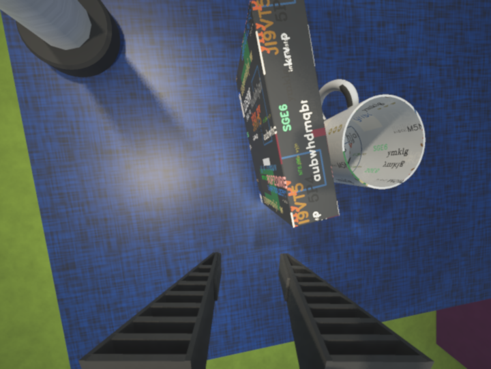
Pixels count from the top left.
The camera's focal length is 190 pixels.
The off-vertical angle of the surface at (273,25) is 90 deg.
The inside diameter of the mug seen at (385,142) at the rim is 3.1 inches.
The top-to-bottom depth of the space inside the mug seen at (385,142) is 3.8 inches.
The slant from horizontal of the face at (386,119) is 89 deg.
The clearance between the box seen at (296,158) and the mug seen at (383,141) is 0.9 inches.
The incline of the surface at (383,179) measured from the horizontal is 89 deg.
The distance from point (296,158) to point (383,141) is 5.5 inches.
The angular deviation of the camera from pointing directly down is 9 deg.
